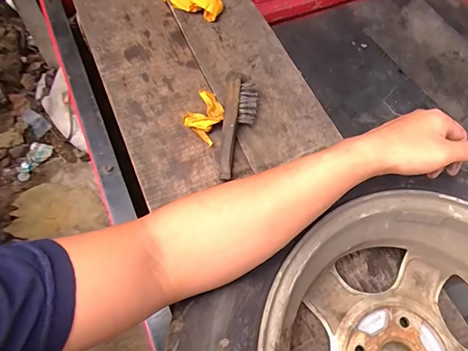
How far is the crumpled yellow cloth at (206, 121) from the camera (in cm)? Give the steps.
Edges: (216, 96), (193, 131)
Actual span ≈ 7.2 cm
Apparent span = sqrt((216 - 193)^2 + (131 - 96)^2) = 42 px
Focal length ≈ 370 px
Distance from the camera = focal length * actual span / apparent span = 370 * 7.2 / 42 = 63.4 cm
